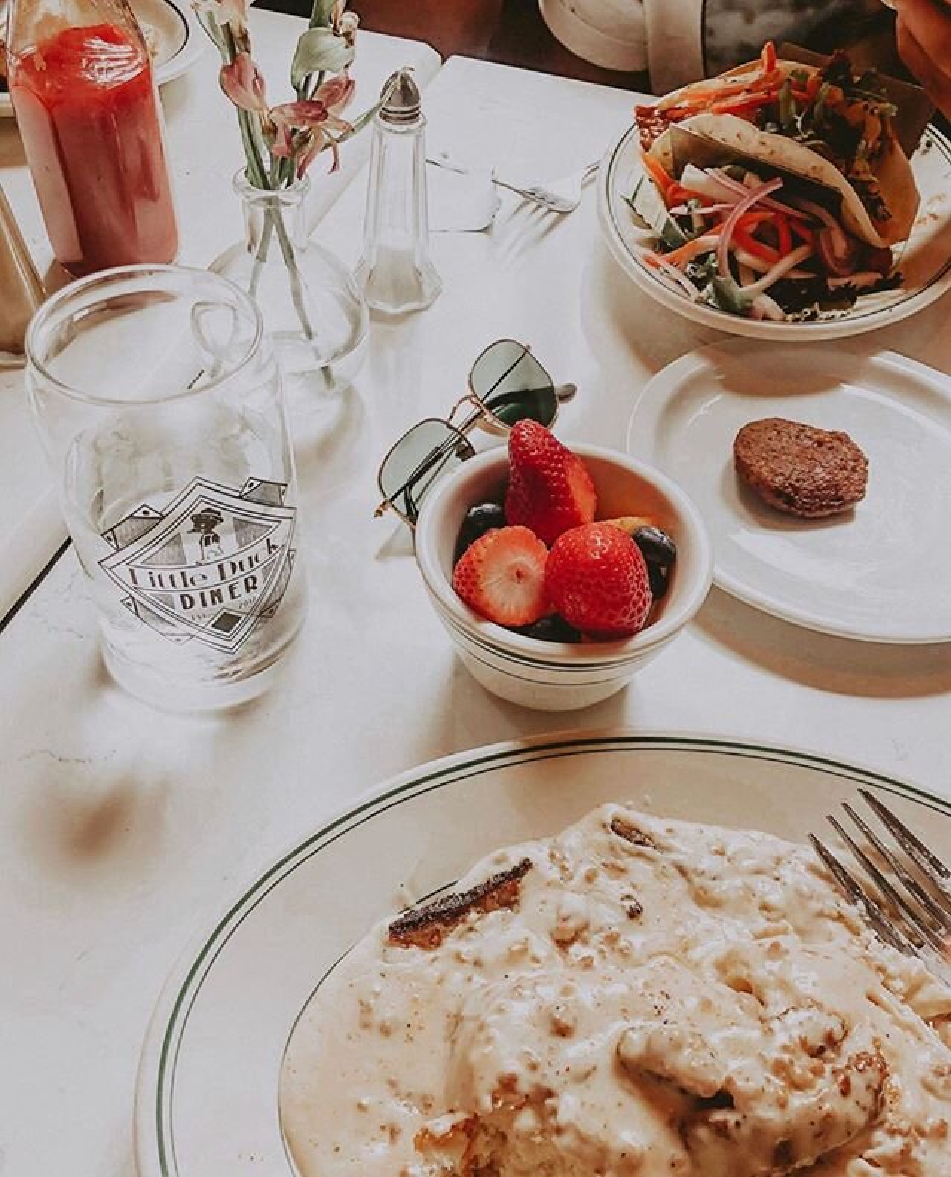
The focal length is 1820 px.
* **the glass bud vase at pixel (297,290) depth from viewpoint (centimetres):** 71.8
* **nearest pick (the salt shaker at pixel (398,205), the fruit bowl with berries at pixel (559,566)):** fruit bowl with berries
* **farther object (the tortilla shell at pixel (818,171) | the drinking glass at pixel (173,477)):** tortilla shell
